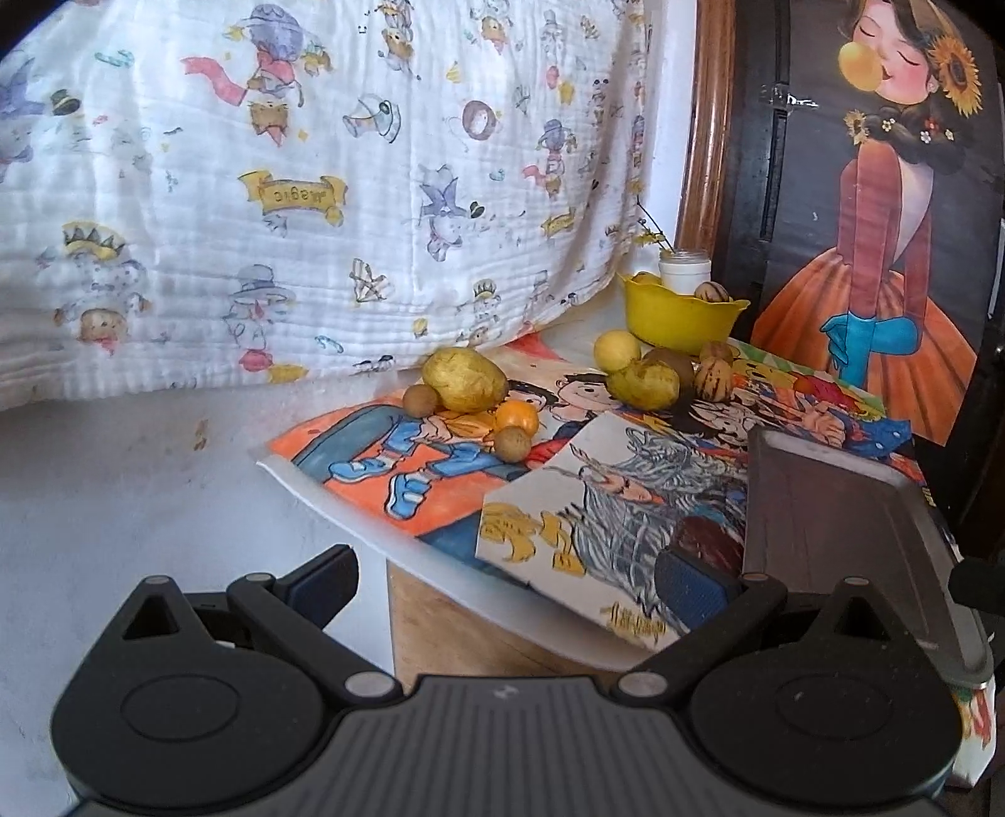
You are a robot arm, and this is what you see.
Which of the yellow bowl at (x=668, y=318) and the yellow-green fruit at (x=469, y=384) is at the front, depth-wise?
yellow-green fruit
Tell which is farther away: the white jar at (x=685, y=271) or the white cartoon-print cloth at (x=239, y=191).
white jar
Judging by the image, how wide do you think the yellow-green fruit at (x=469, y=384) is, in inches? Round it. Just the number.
2
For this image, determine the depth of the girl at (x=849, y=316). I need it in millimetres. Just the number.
801
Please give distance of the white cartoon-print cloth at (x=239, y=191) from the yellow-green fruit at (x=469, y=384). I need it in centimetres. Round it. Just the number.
23
